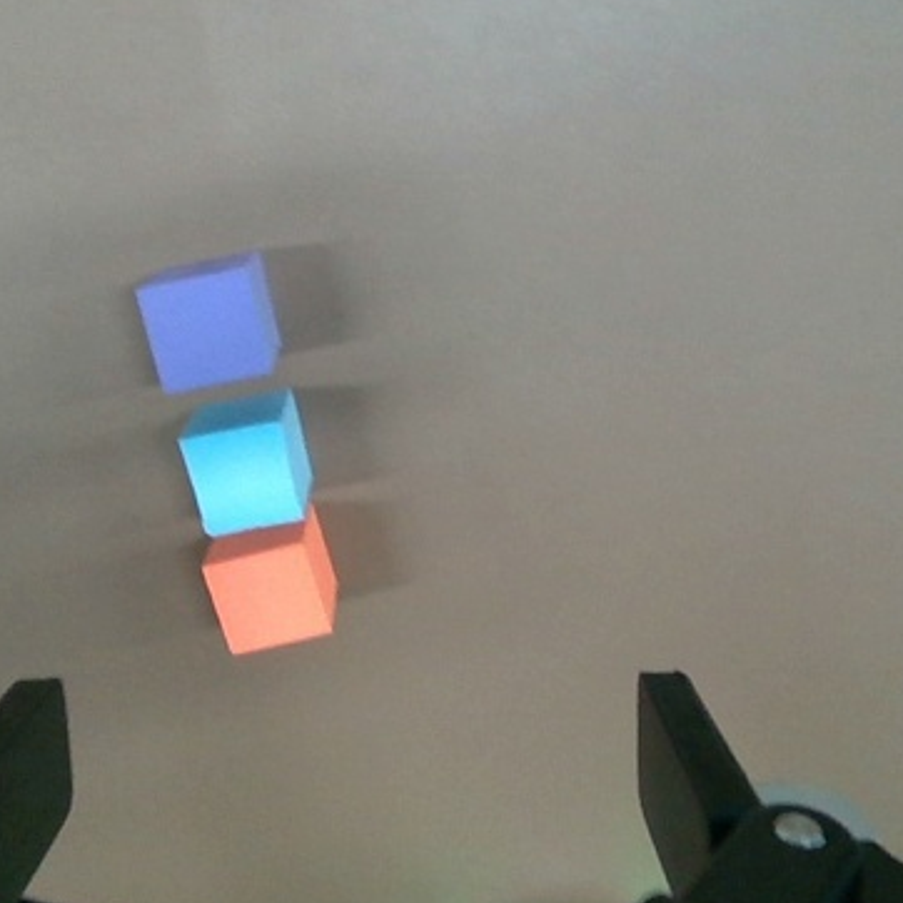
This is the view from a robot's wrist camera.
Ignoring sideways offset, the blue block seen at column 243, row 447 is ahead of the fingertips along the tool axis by 38 cm.
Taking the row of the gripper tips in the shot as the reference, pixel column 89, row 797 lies below it.
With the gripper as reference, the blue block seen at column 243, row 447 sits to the left.
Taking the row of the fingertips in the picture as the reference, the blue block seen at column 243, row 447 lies above it.
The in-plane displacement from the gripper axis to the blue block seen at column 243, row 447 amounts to 8 cm to the left and 5 cm down.
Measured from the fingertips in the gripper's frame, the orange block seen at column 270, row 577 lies 7 cm to the left, 13 cm down and 39 cm forward.
